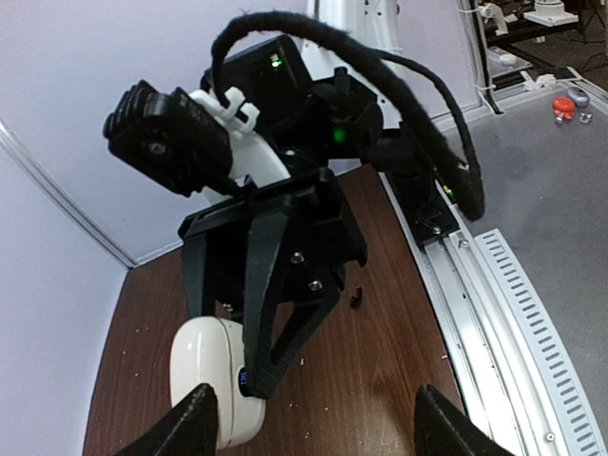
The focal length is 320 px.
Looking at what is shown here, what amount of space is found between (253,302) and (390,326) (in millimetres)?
299

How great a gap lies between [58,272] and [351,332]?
68.9 centimetres

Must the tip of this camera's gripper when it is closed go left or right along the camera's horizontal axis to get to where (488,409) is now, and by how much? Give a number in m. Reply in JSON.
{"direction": "right", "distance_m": 0.184}

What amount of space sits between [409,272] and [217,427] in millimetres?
373

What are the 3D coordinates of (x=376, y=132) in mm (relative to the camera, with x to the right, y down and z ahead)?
(56, -91, 264)

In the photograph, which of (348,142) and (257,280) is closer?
(257,280)

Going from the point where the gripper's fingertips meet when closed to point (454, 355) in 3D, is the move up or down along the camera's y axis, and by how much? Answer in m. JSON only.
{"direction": "down", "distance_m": 0.082}

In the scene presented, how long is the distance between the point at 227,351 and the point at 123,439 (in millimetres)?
539

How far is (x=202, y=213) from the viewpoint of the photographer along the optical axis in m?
0.179

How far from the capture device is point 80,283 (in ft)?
2.135

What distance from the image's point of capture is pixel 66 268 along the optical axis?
626 millimetres

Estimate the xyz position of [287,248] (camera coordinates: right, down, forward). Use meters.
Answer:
(-0.011, 0.005, 0.140)

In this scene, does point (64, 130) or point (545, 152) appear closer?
point (545, 152)

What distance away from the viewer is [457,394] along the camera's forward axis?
0.968 ft

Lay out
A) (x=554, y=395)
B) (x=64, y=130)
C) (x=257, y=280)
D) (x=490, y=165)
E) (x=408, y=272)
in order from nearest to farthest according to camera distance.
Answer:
(x=257, y=280) → (x=554, y=395) → (x=408, y=272) → (x=490, y=165) → (x=64, y=130)

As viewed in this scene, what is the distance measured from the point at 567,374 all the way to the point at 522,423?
0.072 m

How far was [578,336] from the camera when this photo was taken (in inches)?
10.31

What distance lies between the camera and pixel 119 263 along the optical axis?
2.634 ft

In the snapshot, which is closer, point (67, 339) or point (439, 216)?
point (439, 216)

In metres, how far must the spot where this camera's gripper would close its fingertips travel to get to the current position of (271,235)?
0.074

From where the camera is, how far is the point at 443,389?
305 mm

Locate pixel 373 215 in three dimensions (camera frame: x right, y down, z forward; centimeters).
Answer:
(10.3, -3.8, 52.9)

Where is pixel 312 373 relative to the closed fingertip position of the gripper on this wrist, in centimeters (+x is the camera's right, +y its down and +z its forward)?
(-0.1, 12.3, 29.6)

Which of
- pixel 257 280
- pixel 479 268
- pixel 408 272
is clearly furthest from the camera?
pixel 408 272

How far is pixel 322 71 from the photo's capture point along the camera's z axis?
25.7 cm

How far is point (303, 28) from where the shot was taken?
0.070 m

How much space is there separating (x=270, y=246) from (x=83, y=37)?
64.6 cm
